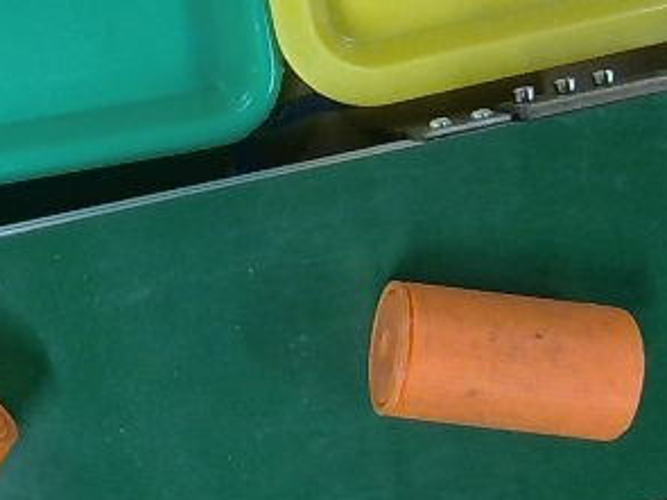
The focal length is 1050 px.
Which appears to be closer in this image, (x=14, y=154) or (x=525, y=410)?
(x=525, y=410)

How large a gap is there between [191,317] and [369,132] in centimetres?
11.8

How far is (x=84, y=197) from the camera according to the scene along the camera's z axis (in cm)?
41.7

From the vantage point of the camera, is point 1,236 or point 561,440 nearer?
point 1,236

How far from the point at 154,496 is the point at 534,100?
194mm

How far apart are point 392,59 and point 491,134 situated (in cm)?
5.7

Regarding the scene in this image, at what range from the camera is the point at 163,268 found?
36.1cm

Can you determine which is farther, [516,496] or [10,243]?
[516,496]

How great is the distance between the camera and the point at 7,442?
34.5cm

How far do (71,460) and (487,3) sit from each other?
240 mm

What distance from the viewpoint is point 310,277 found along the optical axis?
0.37 m

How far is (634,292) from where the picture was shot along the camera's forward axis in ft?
1.28

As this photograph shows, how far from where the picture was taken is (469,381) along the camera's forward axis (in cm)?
35.2

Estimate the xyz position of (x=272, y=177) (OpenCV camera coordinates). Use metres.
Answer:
(-0.021, -0.025, 0.362)

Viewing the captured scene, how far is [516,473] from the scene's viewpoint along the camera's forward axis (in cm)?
39.6

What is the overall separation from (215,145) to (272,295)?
2.66 inches

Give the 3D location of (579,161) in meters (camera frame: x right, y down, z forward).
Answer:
(0.085, -0.030, 0.378)

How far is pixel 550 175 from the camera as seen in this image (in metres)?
0.38

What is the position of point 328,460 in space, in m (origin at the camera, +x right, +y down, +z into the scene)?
(-0.002, 0.077, 0.382)

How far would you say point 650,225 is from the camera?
0.39 meters

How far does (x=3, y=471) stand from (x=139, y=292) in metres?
0.08
